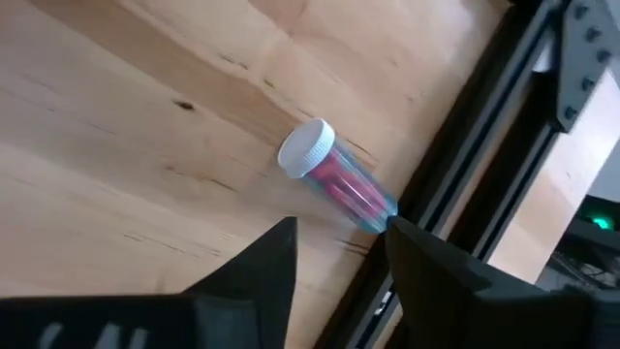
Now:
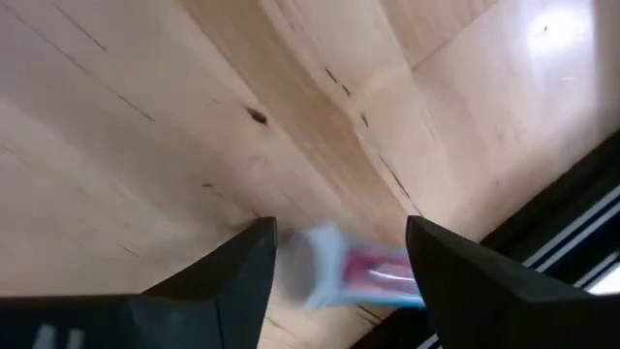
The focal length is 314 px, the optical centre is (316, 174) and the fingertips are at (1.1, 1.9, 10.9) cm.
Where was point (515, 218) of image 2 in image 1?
[446, 124]
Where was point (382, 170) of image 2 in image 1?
[302, 117]
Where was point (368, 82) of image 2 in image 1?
[258, 54]
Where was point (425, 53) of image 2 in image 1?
[292, 19]
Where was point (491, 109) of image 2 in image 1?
[371, 41]
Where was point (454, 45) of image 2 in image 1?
[313, 5]
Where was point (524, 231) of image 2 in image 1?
[454, 130]
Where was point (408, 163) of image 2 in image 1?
[324, 106]
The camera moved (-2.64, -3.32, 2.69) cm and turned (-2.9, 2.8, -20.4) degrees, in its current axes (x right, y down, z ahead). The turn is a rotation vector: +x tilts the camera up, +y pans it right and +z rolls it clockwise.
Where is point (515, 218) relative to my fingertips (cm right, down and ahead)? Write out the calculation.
Same point in image 1: (446, 124)
Lens distortion: small
Corrected for the turn = (446, 124) rotated by (2.9, -2.8, 20.4) degrees = (441, 154)
Disparity in x = 441 - 515 = -74 px
Pixels from centre = 441 - 316 = 125 px
Depth = (focal length × move right - pixels from centre × move ahead) / disparity = (314 × (-2.64) - 125 × 2.69) / (-74) = (-828.96 - 336.25) / (-74) = -1165.21 / (-74) = 15.7 cm
Right of the camera ≈ 10.1 cm
Down from the camera ≈ 2.2 cm
From the fingertips = (right, down, depth) - fingertips = (10.1, 2.2, 15.7) - (1.1, 1.9, 10.9) = (9.0, 0.3, 4.8) cm
Between the fingers? no
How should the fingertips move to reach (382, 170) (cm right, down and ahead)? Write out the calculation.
Same point in image 1: (302, 117)
Lens distortion: small
Corrected for the turn = (302, 117) rotated by (2.9, -2.8, 20.4) degrees = (311, 97)
Disparity in y = 97 - 170 = -73 px
Pixels from centre = 97 - 174 = -77 px
Depth = (focal length × move down - pixels from centre × move ahead) / disparity = (314 × (-3.32) - (-77) × 2.69) / (-73) = (-1042.48 - (-207.13)) / (-73) = -835.35 / (-73) = 11.4 cm
Right of the camera = (x - centre x) × depth / focal length = (382 - 316) × 11.4 / 314 = 2.4 cm
Down from the camera = (y - centre y) × depth / focal length = (170 - 174) × 11.4 / 314 = -0.1 cm
From the fingertips = (right, down, depth) - fingertips = (2.4, -0.1, 11.4) - (1.1, 1.9, 10.9) = (1.3, -2.0, 0.5) cm
Between the fingers? maybe
